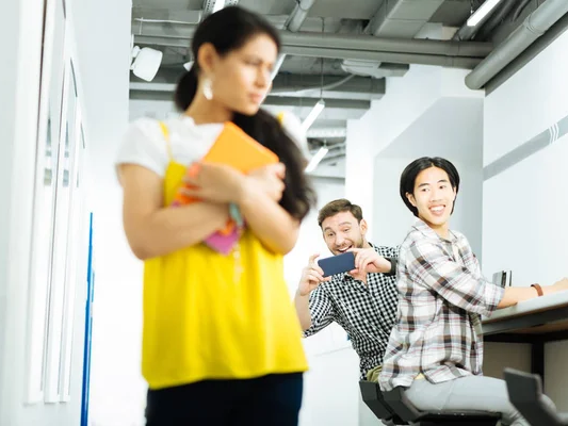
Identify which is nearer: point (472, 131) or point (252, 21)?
point (252, 21)

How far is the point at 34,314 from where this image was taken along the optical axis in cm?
280

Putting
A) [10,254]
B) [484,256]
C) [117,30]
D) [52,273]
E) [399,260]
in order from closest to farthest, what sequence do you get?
[10,254], [399,260], [52,273], [117,30], [484,256]

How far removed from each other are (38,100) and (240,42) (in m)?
1.27

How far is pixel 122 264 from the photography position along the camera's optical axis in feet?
18.6

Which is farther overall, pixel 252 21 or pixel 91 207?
pixel 91 207

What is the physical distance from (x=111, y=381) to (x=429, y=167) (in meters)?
3.15

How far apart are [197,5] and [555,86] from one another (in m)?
3.27

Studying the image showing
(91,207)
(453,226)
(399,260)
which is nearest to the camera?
(399,260)

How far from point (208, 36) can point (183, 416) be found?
61cm

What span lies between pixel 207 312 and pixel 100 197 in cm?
475

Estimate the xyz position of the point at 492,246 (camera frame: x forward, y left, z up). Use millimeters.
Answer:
(7966, -1767, -284)

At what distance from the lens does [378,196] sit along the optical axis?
1021 cm

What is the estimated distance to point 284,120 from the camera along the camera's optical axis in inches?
63.6

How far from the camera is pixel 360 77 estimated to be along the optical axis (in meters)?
10.5

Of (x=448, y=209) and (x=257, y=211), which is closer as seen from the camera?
(x=257, y=211)

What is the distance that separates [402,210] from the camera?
10.3 meters

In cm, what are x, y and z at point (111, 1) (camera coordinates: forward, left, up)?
(505, 92, 113)

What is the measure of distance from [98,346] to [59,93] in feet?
8.16

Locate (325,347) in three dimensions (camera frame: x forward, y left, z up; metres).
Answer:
(11.60, -0.51, -1.66)

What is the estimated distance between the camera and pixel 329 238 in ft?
12.7

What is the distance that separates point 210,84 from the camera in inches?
61.0

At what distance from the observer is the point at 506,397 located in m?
2.62
